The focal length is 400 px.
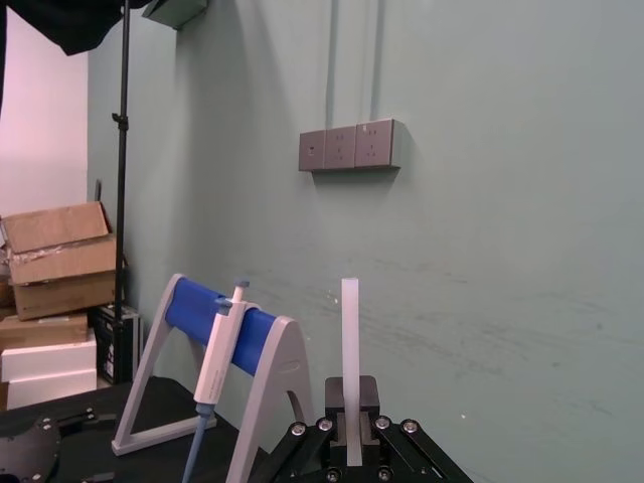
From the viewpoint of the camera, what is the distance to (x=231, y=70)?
118.6 cm

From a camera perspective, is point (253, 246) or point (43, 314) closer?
point (253, 246)

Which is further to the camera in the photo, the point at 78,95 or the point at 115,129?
the point at 78,95

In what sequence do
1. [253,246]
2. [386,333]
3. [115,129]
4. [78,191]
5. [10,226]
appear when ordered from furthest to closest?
[78,191] → [115,129] → [10,226] → [253,246] → [386,333]

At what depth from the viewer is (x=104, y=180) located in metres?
2.141

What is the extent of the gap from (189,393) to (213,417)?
0.127m

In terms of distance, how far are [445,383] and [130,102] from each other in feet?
5.922

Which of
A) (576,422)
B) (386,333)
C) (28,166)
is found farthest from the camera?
(28,166)

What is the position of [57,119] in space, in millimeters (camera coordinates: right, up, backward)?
(-1536, 737, -2247)

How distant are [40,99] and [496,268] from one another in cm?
256.2

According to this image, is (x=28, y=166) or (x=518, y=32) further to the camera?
(x=28, y=166)

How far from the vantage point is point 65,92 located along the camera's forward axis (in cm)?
225.6

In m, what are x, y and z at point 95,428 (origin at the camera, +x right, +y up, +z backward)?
(-0.270, -0.211, -0.459)

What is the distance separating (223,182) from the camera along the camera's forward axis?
1.224 meters

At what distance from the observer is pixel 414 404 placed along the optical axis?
0.747m

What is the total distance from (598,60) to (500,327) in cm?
40.6

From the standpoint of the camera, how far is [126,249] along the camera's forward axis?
1854 millimetres

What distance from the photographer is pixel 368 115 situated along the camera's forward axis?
0.818 m

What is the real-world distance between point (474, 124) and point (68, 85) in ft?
8.111

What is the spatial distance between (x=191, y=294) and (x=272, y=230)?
48.5 cm

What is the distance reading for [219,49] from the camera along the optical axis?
123.8 centimetres

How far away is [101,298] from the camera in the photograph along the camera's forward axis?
1.723 meters

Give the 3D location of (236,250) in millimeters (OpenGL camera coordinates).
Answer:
(-263, -6, -1171)
